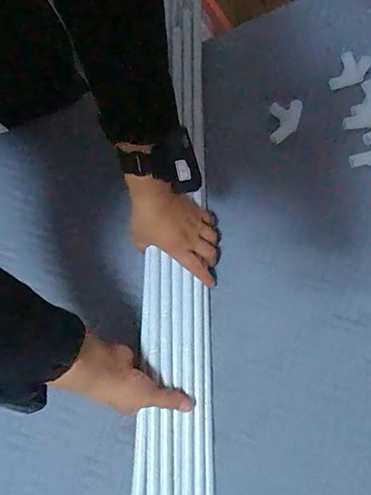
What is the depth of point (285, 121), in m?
0.616
